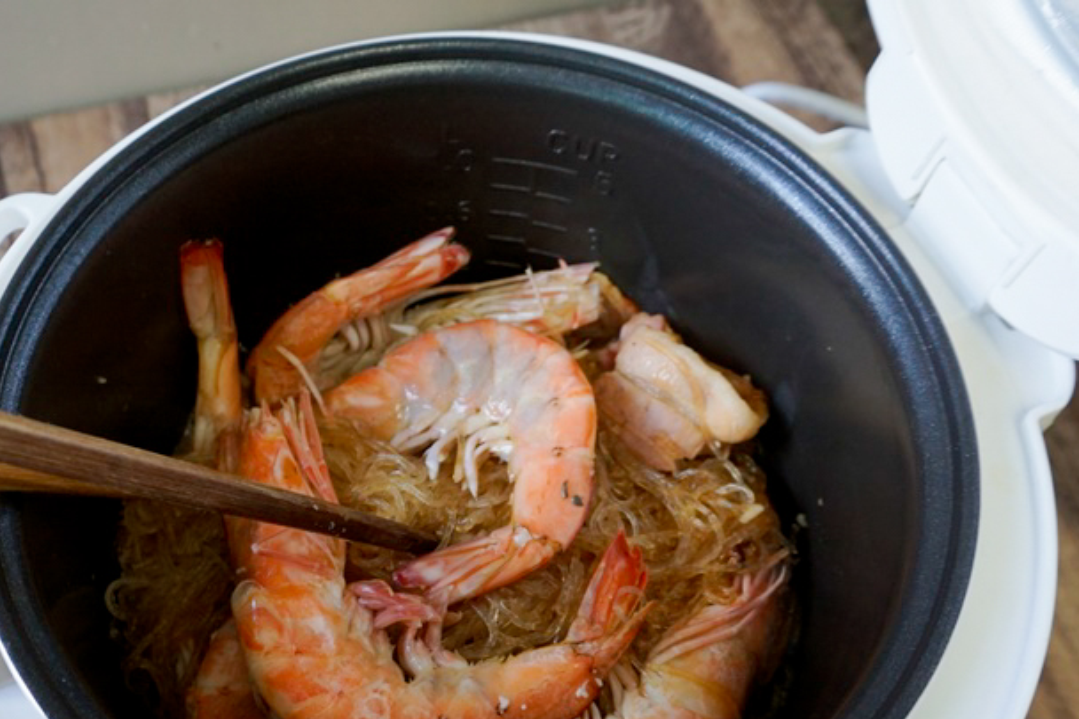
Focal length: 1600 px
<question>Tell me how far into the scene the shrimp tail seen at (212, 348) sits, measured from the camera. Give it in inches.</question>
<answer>~14.6 in</answer>
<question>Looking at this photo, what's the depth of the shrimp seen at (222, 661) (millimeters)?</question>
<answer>~348 mm</answer>
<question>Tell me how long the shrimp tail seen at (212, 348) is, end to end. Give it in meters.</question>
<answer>~0.052 m</answer>
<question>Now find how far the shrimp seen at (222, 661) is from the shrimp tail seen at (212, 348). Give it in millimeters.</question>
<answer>~74 mm</answer>
